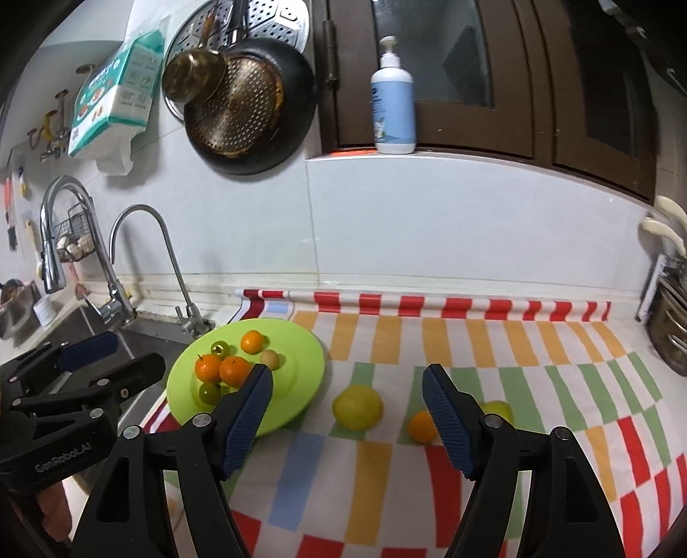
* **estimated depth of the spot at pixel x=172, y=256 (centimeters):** 35.8
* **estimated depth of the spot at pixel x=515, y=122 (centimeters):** 29.9
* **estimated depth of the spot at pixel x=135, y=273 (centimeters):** 53.6
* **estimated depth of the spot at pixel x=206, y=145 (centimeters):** 30.9
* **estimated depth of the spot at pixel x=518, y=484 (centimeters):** 16.6
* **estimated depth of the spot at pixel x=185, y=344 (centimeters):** 41.7
